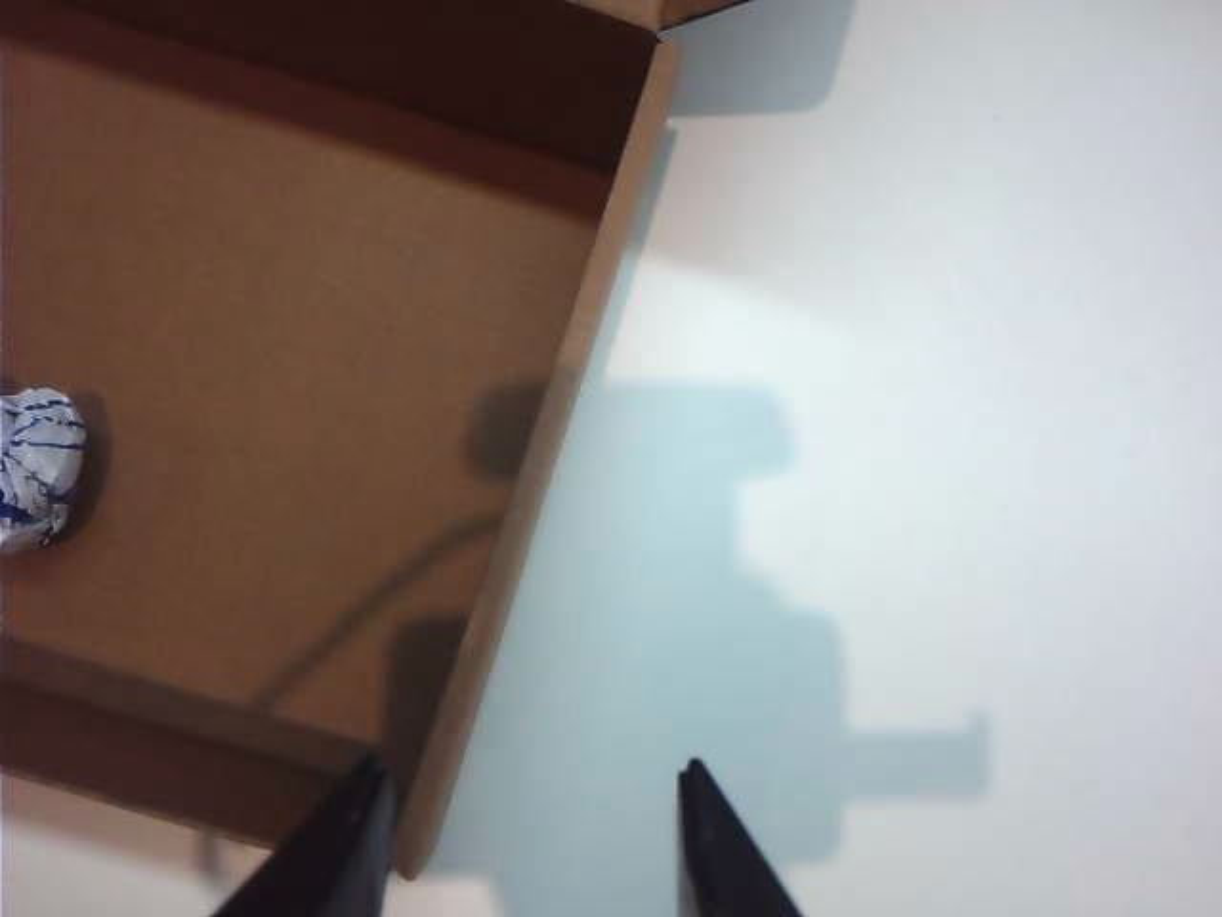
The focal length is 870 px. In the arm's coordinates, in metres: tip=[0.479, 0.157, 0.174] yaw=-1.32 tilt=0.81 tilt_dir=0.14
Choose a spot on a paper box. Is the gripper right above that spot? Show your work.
Paper box: pixel (289, 383)
Spot straight below the gripper: (534, 728)
Offset right in the picture ≈ -0.070 m
Offset up in the picture ≈ 0.089 m
Picture right, in the arm's axes = (cos(yaw), sin(yaw)) = (cos(-1.32), sin(-1.32)) = (0.248, -0.969)
Picture up, in the arm's axes = (-sin(yaw), cos(yaw)) = (0.969, 0.248)
Move = offset right × picture right + offset up × picture up = -0.070 × (0.248, -0.969) + 0.089 × (0.969, 0.248) = (0.069, 0.090) m
Target = tip + move = (0.479, 0.157) + (0.069, 0.090) = (0.548, 0.247) m
Length of the move = √(0.069² + 0.090²) = 0.113 m
Lined up (within 0.02 m)? 0.113 ≥ 0.02, so no
